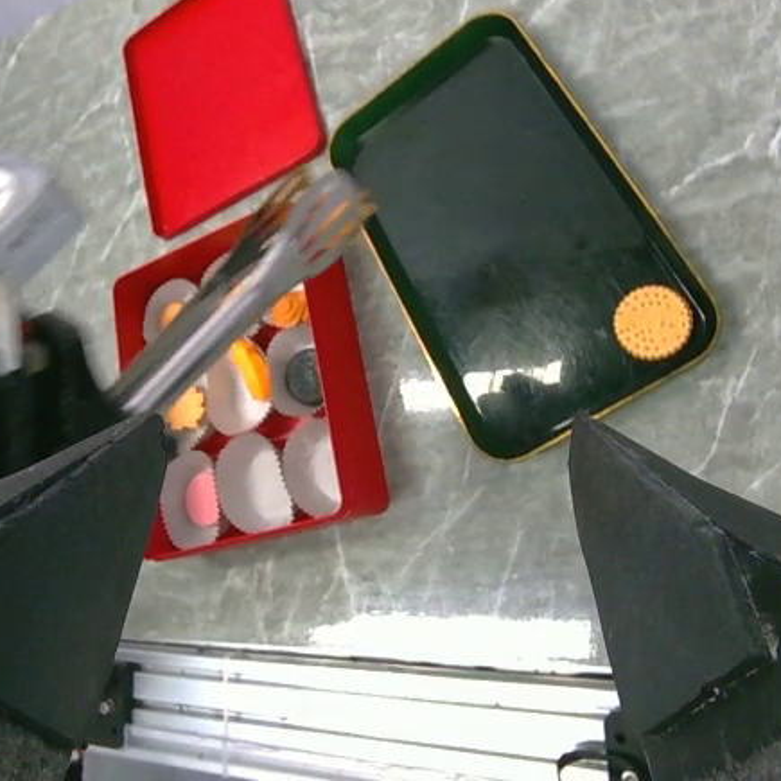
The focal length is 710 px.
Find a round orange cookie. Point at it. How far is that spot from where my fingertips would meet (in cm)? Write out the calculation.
Where the fingertips would meet: at (361, 433), depth ~ 14.9 cm
Round orange cookie: at (654, 315), depth ~ 45.2 cm
Ahead = object depth - fingertip depth = 45.2 - 14.9 = 30.3 cm
Right of the fingertips ~ 17.7 cm
Down from the fingertips ~ -3.8 cm
Distance = sqrt(ahead**2 + right**2 + down**2) = sqrt(30.3**2 + 17.7**2 + (-3.8)**2) = 35.3 cm
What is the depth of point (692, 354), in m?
0.440
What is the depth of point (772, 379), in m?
0.428
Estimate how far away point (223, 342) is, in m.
0.350
